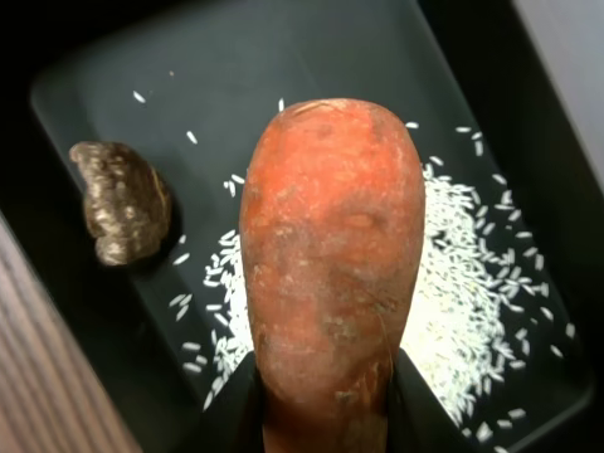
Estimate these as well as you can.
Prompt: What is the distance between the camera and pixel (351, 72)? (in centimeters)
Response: 17.8 centimeters, roughly.

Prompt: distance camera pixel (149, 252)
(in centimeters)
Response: It's about 15.8 centimeters away.

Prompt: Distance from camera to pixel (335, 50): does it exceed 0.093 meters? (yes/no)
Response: Yes.

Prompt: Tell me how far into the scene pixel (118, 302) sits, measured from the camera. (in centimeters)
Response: 15.9 centimeters from the camera.

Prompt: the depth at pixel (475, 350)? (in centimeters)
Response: Roughly 18.3 centimeters from the viewpoint.

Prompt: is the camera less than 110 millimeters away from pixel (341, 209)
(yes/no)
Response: Yes.

